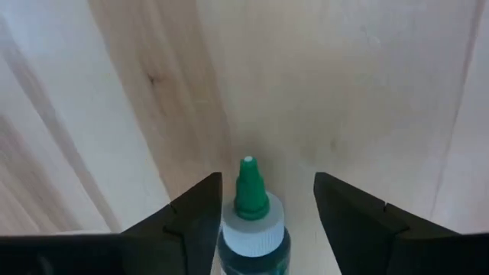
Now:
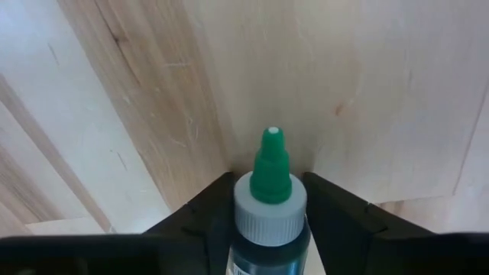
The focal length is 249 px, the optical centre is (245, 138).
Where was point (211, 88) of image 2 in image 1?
[227, 121]
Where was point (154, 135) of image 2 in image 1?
[174, 158]
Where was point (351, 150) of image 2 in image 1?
[342, 177]
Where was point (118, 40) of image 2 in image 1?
[153, 80]
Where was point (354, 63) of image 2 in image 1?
[345, 107]
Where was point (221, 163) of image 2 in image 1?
[231, 183]
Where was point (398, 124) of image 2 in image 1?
[381, 156]
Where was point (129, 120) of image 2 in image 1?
[154, 144]
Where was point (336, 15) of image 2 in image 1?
[332, 71]
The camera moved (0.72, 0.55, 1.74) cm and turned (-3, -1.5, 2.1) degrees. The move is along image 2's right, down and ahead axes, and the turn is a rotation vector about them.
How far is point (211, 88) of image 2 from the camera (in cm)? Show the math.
Match in image 1: (227, 121)
Lens distortion: small
With the camera's turn undone = (227, 121) rotated by (3, 1.5, -2.1) degrees = (233, 108)
Parallax in x = 233 - 211 = 22 px
Pixels from centre = 233 - 245 = -12 px
Depth = (focal length × move right - pixels from centre × move ahead) / parallax = (249 × 0.72 - (-12) × 1.74) / 22 = (179.28 - (-20.88)) / 22 = 200.16 / 22 = 9.1 cm
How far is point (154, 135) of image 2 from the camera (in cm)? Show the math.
Match in image 1: (174, 158)
Lens distortion: small
With the camera's turn undone = (174, 158) rotated by (3, 1.5, -2.1) degrees = (182, 147)
Parallax in x = 182 - 154 = 28 px
Pixels from centre = 182 - 245 = -63 px
Depth = (focal length × move right - pixels from centre × move ahead) / parallax = (249 × 0.72 - (-63) × 1.74) / 28 = (179.28 - (-109.62)) / 28 = 288.9 / 28 = 10.3 cm
